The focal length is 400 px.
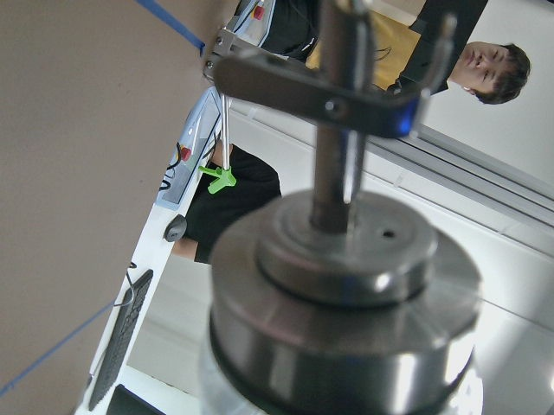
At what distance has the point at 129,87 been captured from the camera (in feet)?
1.239

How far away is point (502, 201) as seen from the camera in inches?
20.64

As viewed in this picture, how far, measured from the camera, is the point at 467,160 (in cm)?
52.0

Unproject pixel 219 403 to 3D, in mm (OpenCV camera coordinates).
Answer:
(-27, 90, 183)

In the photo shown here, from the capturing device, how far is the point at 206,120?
0.957 m

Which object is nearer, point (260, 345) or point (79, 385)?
point (260, 345)

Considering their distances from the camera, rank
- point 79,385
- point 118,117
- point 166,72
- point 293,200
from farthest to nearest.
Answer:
point 79,385, point 166,72, point 118,117, point 293,200

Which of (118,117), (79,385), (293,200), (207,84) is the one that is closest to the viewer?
(293,200)

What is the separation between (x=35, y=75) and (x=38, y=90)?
0.038ft

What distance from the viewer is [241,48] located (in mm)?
525

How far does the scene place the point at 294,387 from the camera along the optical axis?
128 millimetres

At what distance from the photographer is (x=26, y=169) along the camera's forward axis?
0.288 meters

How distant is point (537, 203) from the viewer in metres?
0.515

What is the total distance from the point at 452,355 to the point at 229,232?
9.5 centimetres

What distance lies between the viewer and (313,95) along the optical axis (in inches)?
5.14

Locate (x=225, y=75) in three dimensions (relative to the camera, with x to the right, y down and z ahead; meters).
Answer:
(-0.019, -0.047, 0.144)

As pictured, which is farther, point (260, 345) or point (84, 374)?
point (84, 374)

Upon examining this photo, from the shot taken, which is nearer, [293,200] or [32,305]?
[293,200]

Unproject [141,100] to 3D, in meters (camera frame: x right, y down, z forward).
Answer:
(-0.141, -0.109, 0.413)

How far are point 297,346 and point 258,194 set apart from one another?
1414mm

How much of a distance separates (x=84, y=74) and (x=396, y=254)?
0.277 m

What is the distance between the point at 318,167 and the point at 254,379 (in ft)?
0.252

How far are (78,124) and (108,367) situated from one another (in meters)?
1.019
